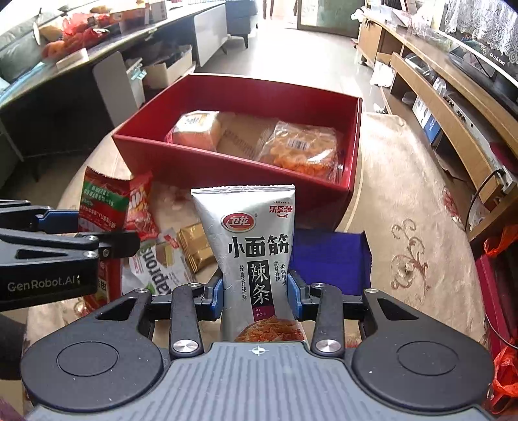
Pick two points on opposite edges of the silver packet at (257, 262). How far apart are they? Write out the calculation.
Physical size ~ 7.6 cm
Edge pixels: (242, 186), (269, 317)
Size in pixels = sqrt((269 - 242)**2 + (317 - 186)**2) = 134 px
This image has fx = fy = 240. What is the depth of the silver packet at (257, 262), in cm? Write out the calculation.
Depth = focal length * physical size / size in pixels = 240 * 7.6 / 134 = 13.6 cm
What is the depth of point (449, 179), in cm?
49.9
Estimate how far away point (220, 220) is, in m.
0.129
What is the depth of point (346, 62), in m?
1.292
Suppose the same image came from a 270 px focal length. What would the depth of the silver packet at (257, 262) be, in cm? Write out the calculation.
Depth = focal length * physical size / size in pixels = 270 * 7.6 / 134 = 15.3 cm
